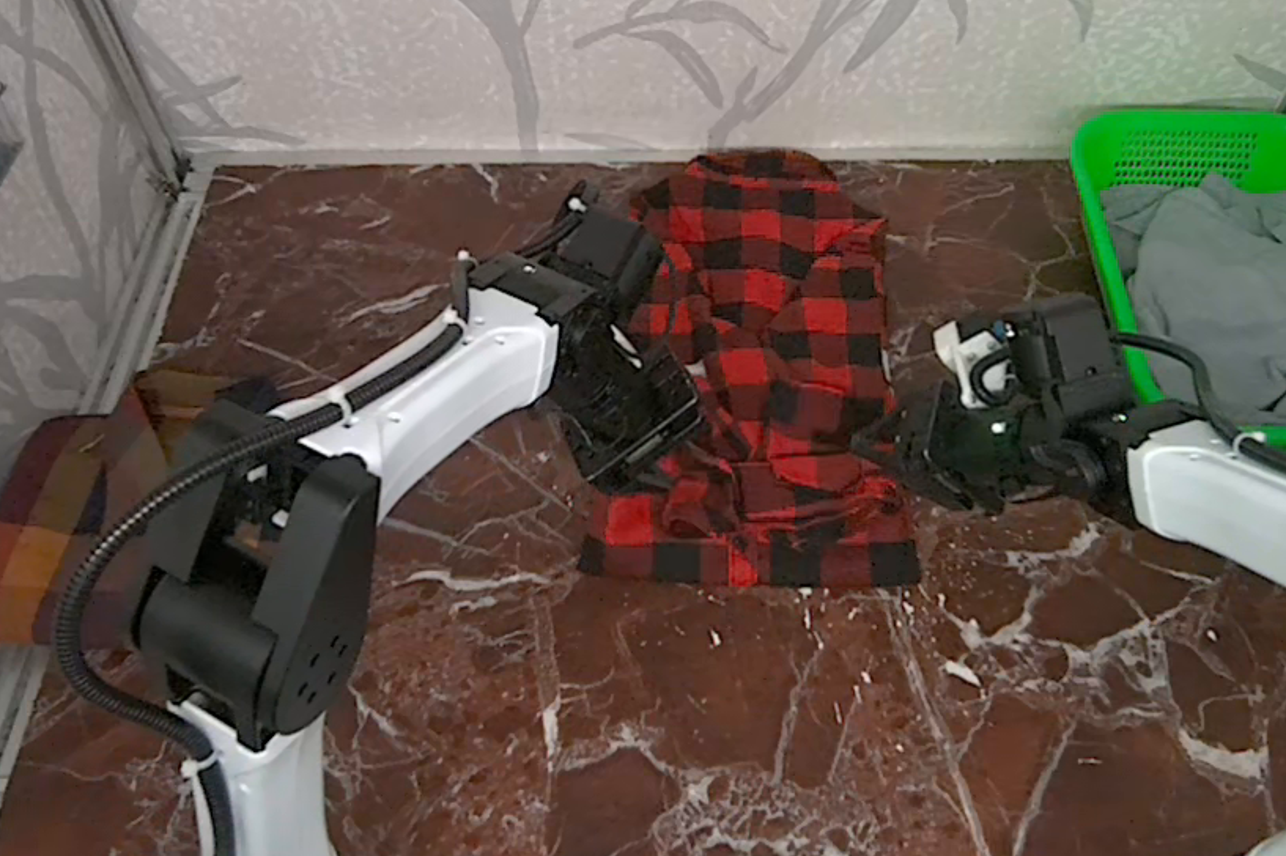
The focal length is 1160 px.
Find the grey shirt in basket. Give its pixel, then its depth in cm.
(1244, 299), 106.4 cm
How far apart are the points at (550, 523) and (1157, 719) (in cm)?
49.6
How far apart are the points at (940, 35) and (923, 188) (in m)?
0.163
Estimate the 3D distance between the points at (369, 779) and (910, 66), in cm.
83.3
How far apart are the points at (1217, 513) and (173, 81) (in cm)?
105.1
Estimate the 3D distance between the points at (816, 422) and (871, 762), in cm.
27.2
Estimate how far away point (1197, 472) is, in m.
0.631
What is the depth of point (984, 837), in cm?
81.8
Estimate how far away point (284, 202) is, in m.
1.217
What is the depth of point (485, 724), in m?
0.870
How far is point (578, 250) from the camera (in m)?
0.775
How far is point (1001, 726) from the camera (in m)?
0.871
